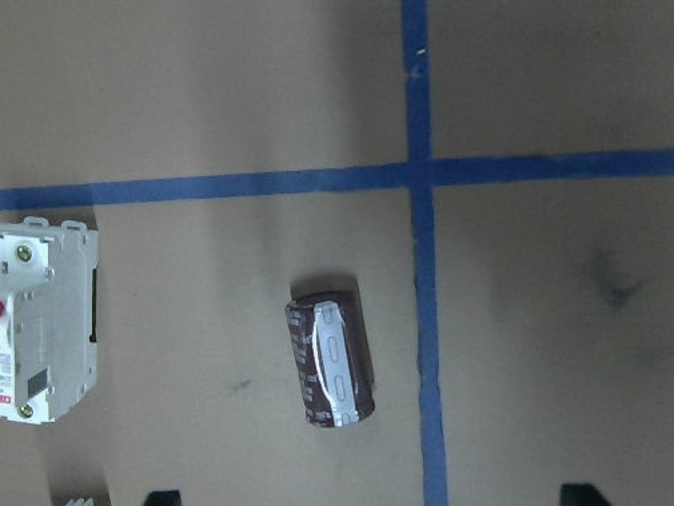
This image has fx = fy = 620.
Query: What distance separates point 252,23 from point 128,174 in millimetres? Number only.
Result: 83
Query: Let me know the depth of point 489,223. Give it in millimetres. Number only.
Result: 259
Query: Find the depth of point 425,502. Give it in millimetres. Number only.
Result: 282
